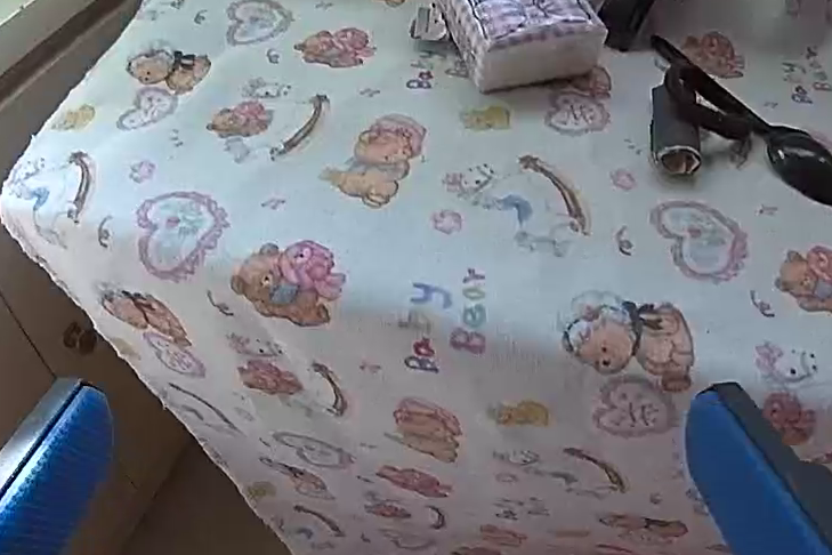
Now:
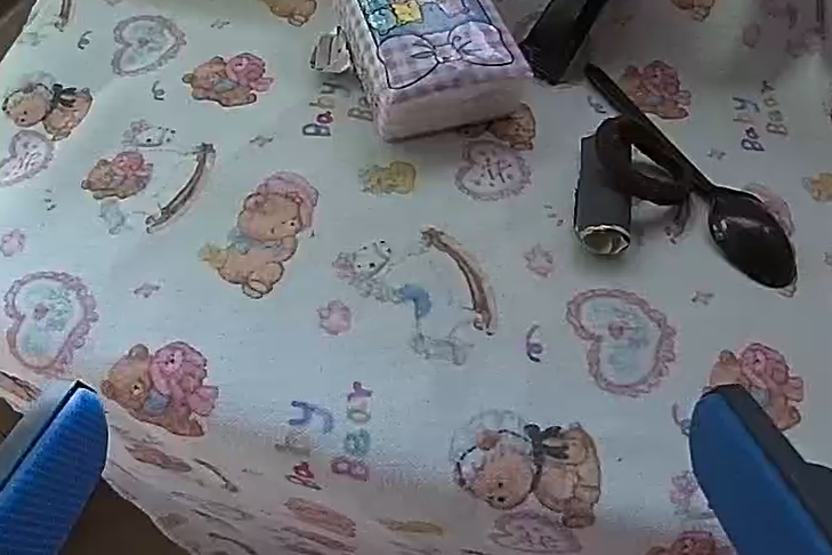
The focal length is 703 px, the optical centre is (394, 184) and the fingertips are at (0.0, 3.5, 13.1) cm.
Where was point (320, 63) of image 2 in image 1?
[418, 32]
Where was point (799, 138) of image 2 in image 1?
out of view
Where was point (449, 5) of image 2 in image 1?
out of view
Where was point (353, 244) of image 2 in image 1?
[459, 167]
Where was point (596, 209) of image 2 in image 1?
[669, 137]
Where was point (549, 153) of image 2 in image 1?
[624, 101]
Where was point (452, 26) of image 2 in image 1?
out of view
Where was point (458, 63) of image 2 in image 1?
[543, 20]
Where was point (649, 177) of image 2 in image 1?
[714, 112]
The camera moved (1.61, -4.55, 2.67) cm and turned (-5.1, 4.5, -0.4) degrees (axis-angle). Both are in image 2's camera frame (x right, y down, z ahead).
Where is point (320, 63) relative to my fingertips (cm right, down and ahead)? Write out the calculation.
Match in image 1: (418, 32)
Lens distortion: small
Corrected for the turn = (418, 32) rotated by (5.1, -4.5, 0.4) degrees = (364, -35)
Shift in y = -35 - 63 = -98 px
Pixels from centre = -35 - 184 = -219 px
Depth = (focal length * move down - pixels from centre * move ahead) / shift = (703 * (-4.55) - (-219) * 2.67) / (-98) = (-3198.65 - (-584.73)) / (-98) = -2613.92 / (-98) = 26.7 cm
Right of the camera = (x - centre x) * depth / focal length = (320 - 394) * 26.7 / 703 = -2.8 cm
Down from the camera = (y - centre y) * depth / focal length = (63 - 184) * 26.7 / 703 = -4.6 cm
Offset = (right, down, depth) - fingertips = (-2.8, -4.6, 26.7) - (0.0, 3.5, 13.1) = (-2.8, -8.1, 13.6) cm
Between the fingers? no
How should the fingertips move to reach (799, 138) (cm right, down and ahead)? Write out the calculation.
Match in image 1: out of view, so can't triangulate
Depth by eye ~ 25.5 cm
Right of the camera ~ 16.7 cm
Down from the camera ~ -1.9 cm
Offset = (right, down, depth) - fingertips = (16.7, -1.9, 25.5) - (0.0, 3.5, 13.1) = (16.7, -5.4, 12.4) cm
Between the fingers? no
